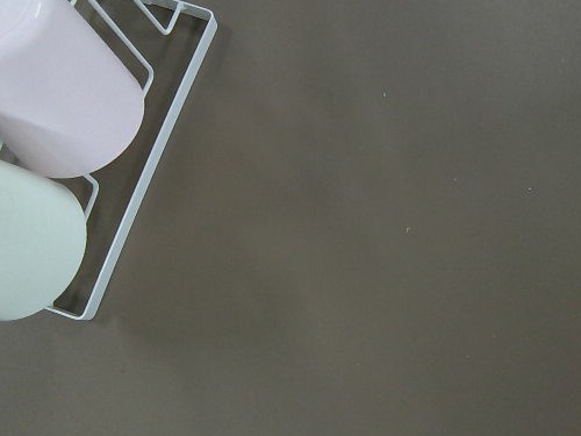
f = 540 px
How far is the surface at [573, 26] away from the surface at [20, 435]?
approx. 18.1 inches

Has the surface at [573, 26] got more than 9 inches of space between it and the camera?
yes

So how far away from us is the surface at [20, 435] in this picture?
approx. 13.7 inches

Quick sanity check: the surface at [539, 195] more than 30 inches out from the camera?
no

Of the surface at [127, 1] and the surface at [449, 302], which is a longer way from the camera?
the surface at [127, 1]

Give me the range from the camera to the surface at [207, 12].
approx. 15.2 inches

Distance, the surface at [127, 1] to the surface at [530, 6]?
approx. 11.6 inches

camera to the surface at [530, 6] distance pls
approx. 14.9 inches

